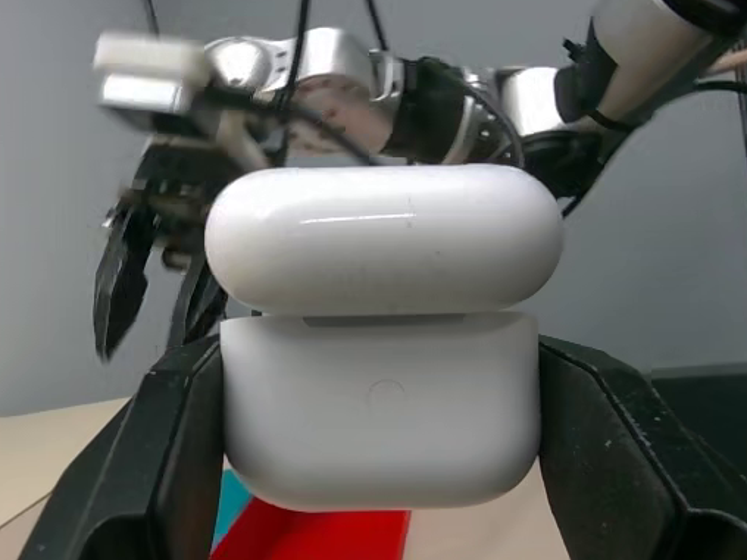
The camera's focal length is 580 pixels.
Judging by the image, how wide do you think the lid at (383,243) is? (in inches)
Just about 0.8 inches.
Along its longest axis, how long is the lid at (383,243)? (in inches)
Looks like 1.9 inches.
